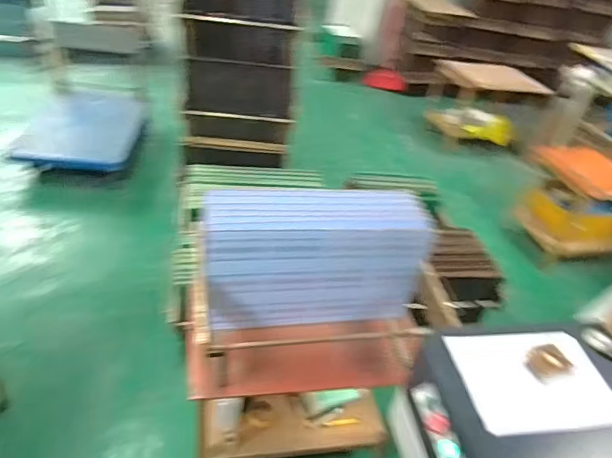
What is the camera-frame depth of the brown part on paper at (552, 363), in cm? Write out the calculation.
Edges: (533, 347), (559, 376)
Physical span parallel to the image plane ≈ 8.1 cm
Apparent span = √((559 - 533)² + (376 - 347)²) = 39 px
Focal length ≈ 470 px
Depth = focal length × physical span / apparent span = 470 × 8.1 / 39 = 97.6 cm
